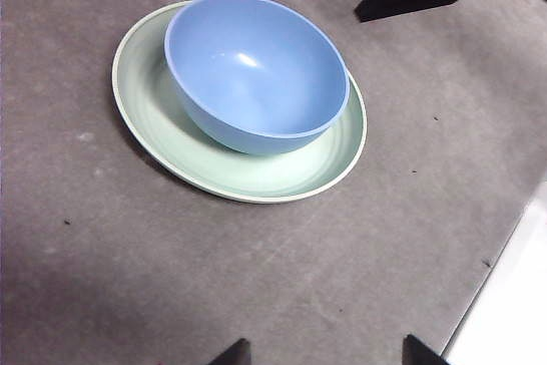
(1) From the camera's view, does the blue bowl at 261,82 sit left or right of the gripper?
a) right b) left
Solution: b) left
(2) Is the perpendicular distance from the green plate at 293,175 to the gripper's pointing axis greater than 20 mm?
a) Yes b) No
Solution: a) Yes
(3) Say whether the blue bowl at 261,82 appears up or down from the green plate at 293,175 in the image.
a) up b) down
Solution: a) up
